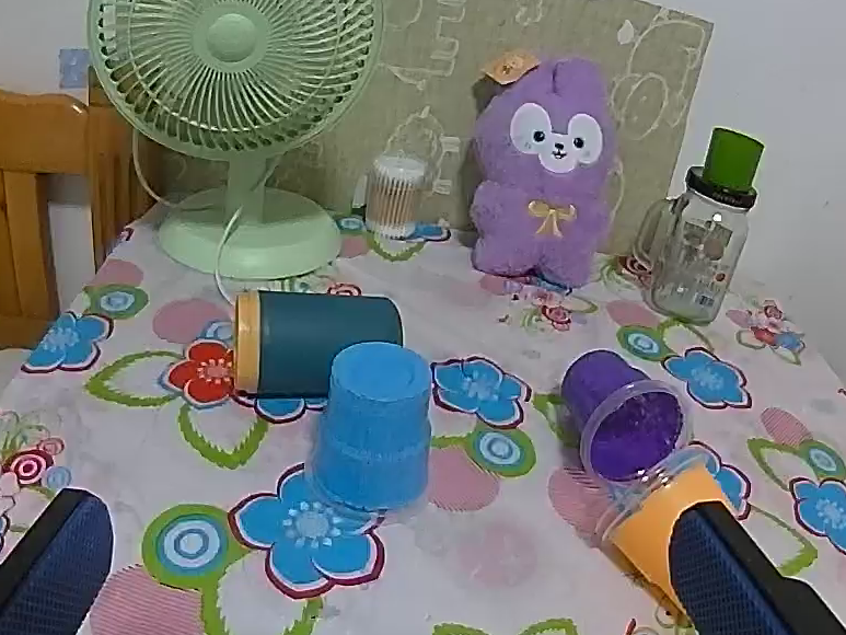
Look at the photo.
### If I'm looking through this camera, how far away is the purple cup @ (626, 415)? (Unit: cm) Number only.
41.9

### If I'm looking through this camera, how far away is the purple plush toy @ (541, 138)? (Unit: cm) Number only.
61.0

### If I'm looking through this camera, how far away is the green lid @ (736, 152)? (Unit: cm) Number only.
54.9

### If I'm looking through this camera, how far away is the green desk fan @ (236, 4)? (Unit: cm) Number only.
42.4

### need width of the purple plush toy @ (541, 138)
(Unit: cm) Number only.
12.2

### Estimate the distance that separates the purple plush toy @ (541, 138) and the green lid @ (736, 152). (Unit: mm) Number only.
186

